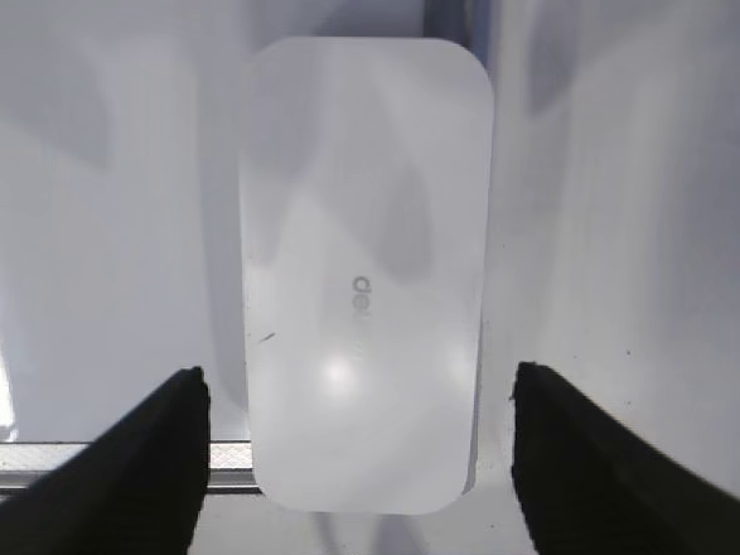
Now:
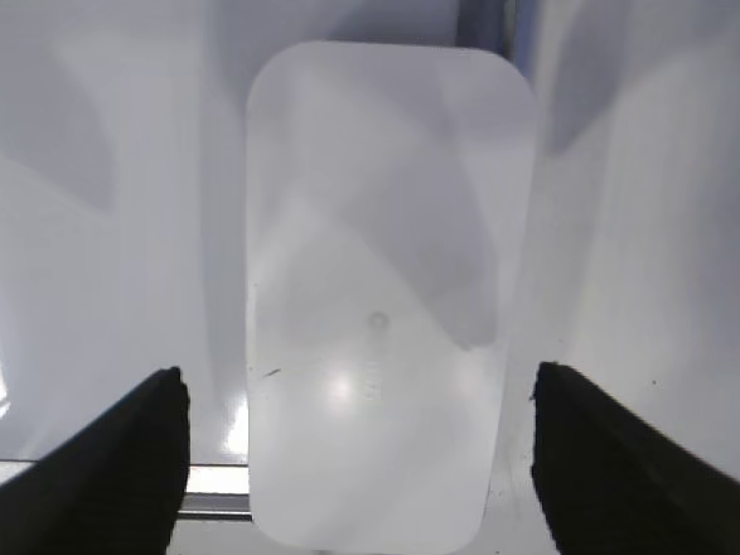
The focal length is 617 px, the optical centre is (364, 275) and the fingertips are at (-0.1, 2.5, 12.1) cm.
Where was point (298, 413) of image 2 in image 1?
[293, 377]
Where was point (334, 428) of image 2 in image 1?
[327, 397]
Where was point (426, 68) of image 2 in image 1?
[395, 58]
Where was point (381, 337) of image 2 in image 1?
[364, 307]
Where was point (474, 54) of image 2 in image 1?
[437, 44]
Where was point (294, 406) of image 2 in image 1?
[289, 370]
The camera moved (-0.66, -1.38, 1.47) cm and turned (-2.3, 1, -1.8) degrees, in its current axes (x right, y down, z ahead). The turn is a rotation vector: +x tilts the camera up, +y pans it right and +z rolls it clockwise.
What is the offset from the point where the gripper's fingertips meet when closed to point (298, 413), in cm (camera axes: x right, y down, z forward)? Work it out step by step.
Match in image 1: (293, 377)
Lens distortion: small
With the camera's turn undone = (293, 377) rotated by (2.3, -1, 1.8) degrees = (280, 349)
Shift in y = 349 - 413 = -64 px
Pixels from centre = 349 - 275 = 74 px
Depth = (focal length * move down - pixels from centre * move ahead) / shift = (617 * (-1.38) - 74 * 1.47) / (-64) = (-851.46 - 108.78) / (-64) = -960.24 / (-64) = 15.0 cm
Right of the camera = (x - centre x) * depth / focal length = (298 - 364) * 15.0 / 617 = -1.6 cm
Down from the camera = (y - centre y) * depth / focal length = (413 - 275) * 15.0 / 617 = 3.4 cm
Offset = (right, down, depth) - fingertips = (-1.6, 3.4, 15.0) - (-0.1, 2.5, 12.1) = (-1.5, 0.9, 2.9) cm
Would closing now pinch that exact spot? no
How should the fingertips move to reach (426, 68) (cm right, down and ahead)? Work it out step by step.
Match in image 1: (395, 58)
Lens distortion: small
With the camera's turn undone = (395, 58) rotated by (2.3, -1, 1.8) degrees = (392, 31)
Shift in y = 31 - 68 = -37 px
Pixels from centre = 31 - 275 = -244 px
Depth = (focal length * move down - pixels from centre * move ahead) / shift = (617 * (-1.38) - (-244) * 1.47) / (-37) = (-851.46 - (-358.68)) / (-37) = -492.78 / (-37) = 13.3 cm
Right of the camera = (x - centre x) * depth / focal length = (426 - 364) * 13.3 / 617 = 1.3 cm
Down from the camera = (y - centre y) * depth / focal length = (68 - 275) * 13.3 / 617 = -4.5 cm
Offset = (right, down, depth) - fingertips = (1.3, -4.5, 13.3) - (-0.1, 2.5, 12.1) = (1.4, -7.0, 1.2) cm
Would closing now pinch that exact spot? no
